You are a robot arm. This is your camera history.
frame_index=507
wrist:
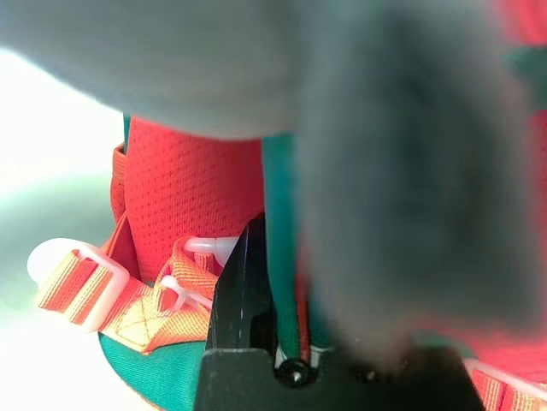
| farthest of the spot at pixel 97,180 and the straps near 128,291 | the spot at pixel 97,180 |
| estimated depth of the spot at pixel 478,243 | 8 cm |
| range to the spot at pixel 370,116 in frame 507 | 7 cm |
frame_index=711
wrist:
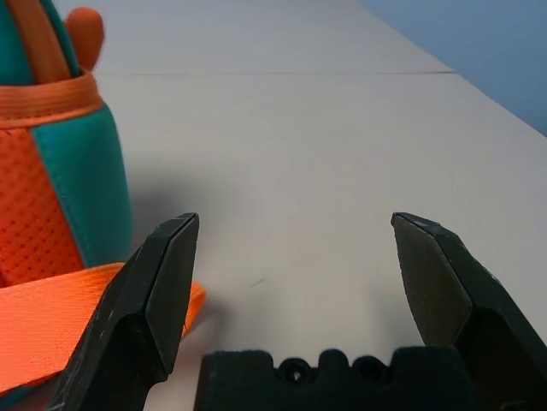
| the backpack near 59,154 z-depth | 11 cm |
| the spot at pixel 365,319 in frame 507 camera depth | 8 cm |
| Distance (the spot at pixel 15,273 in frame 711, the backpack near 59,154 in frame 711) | 5 cm |
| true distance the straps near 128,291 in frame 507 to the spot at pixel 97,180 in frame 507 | 21 cm |
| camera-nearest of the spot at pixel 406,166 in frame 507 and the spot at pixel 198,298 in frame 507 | the spot at pixel 406,166 in frame 507 |
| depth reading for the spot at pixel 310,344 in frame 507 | 8 cm |
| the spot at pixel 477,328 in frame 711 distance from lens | 8 cm |
